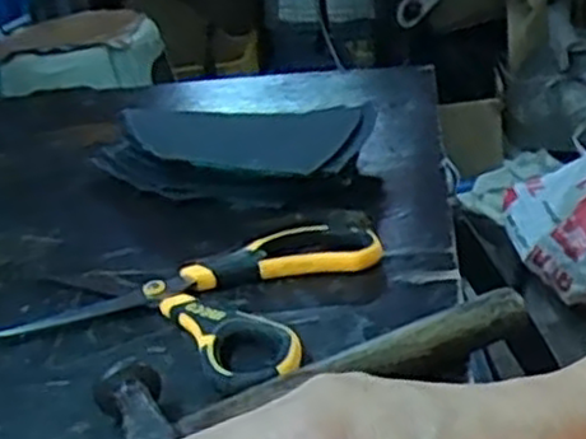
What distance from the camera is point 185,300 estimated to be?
0.464 meters

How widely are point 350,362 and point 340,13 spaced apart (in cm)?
190.5

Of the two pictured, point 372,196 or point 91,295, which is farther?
point 372,196

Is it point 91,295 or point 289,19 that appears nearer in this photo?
point 91,295

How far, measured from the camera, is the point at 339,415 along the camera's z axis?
0.250 metres

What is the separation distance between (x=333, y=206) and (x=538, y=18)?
1529 millimetres

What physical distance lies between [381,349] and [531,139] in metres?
1.736

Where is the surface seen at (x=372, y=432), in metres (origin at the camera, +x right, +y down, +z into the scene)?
(0.022, 0.058, 0.244)

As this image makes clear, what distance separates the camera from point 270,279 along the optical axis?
49.1 centimetres

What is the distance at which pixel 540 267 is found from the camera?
161.8cm

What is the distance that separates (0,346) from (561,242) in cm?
125.8

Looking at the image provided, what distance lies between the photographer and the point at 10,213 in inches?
23.82

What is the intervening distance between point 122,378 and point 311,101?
1.278ft

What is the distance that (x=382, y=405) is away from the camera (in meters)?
0.249

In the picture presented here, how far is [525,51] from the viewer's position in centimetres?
195.5

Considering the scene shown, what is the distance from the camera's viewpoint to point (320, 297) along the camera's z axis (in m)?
0.473

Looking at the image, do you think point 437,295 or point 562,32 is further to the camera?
point 562,32

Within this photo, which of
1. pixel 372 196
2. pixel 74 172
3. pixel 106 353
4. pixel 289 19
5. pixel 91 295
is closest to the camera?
pixel 106 353

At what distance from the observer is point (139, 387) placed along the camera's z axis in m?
0.388

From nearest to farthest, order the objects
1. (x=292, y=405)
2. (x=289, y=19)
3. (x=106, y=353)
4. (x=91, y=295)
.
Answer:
(x=292, y=405), (x=106, y=353), (x=91, y=295), (x=289, y=19)

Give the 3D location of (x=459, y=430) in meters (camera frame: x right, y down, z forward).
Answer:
(0.045, 0.057, 0.241)

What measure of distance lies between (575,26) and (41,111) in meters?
1.447

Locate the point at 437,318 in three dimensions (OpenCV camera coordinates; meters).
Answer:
(0.065, 0.045, 0.403)
